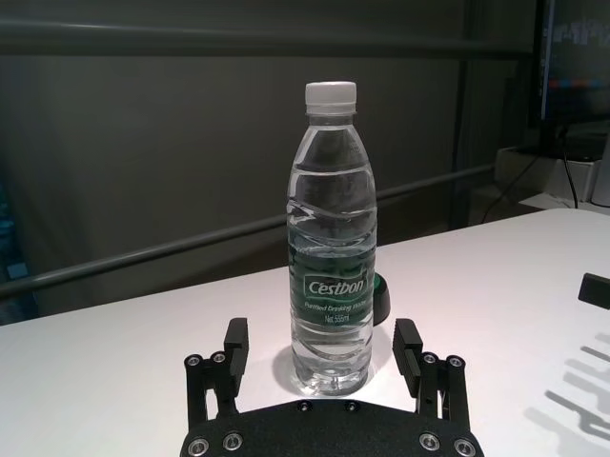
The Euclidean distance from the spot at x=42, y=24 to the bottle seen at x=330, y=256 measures 21 inches.
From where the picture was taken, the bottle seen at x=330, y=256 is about 10 inches away.
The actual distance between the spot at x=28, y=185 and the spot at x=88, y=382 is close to 22 inches.
